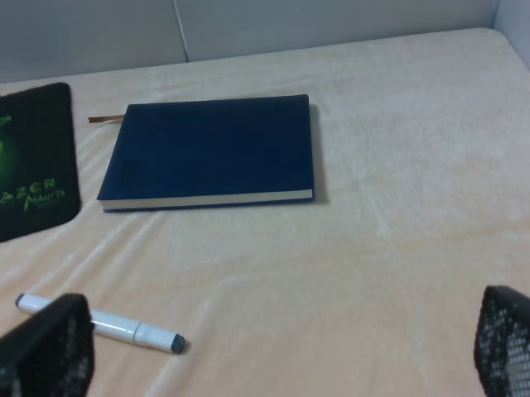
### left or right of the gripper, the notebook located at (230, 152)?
Left, no doubt.

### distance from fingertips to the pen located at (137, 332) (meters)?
roughly 0.298 meters

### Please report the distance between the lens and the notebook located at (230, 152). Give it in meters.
Looks like 0.521 meters.

